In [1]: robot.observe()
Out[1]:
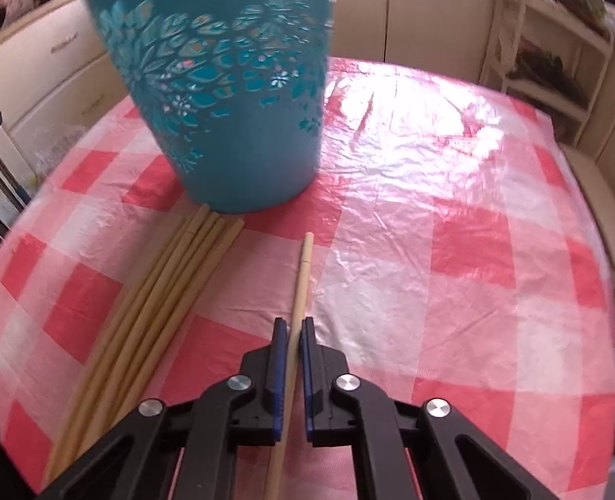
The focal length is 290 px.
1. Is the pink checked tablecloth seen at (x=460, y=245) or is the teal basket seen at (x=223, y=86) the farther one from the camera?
the pink checked tablecloth
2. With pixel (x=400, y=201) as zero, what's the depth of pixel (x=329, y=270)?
-2.4 centimetres
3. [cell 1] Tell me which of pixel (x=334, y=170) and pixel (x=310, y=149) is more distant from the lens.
pixel (x=334, y=170)
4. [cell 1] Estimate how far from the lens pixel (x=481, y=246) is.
14.8 centimetres
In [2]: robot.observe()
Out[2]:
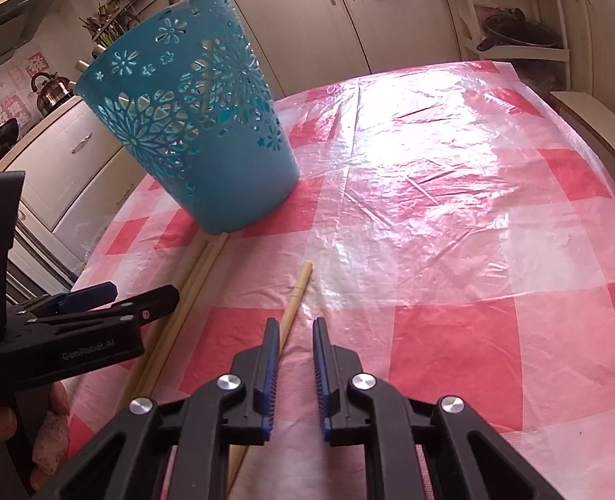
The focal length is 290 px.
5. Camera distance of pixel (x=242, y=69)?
14.8 centimetres
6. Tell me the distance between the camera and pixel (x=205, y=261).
20.3 centimetres
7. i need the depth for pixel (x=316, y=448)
9.3 centimetres
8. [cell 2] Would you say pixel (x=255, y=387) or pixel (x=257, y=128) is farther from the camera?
pixel (x=257, y=128)
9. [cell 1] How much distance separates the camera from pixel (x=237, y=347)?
12.5 centimetres
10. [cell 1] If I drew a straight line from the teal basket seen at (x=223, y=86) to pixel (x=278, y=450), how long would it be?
14.9 centimetres
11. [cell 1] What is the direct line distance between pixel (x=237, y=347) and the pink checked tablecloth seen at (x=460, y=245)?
13.3 centimetres
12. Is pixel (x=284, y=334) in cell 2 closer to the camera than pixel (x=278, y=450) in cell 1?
no
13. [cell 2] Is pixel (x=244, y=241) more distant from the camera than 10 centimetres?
yes
